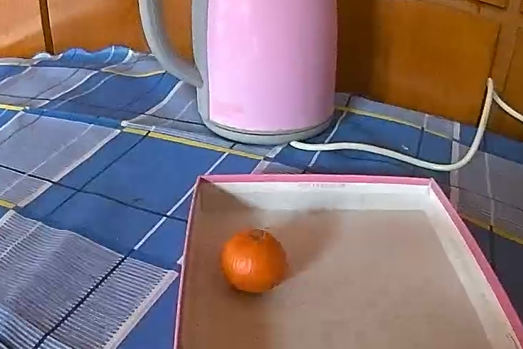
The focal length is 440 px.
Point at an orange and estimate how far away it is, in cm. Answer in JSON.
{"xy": [251, 255], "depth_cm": 24.9}
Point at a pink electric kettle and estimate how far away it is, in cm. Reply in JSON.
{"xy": [262, 11], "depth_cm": 34.7}
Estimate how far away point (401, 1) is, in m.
0.456
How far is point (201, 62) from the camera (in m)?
0.397
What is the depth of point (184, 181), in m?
0.373
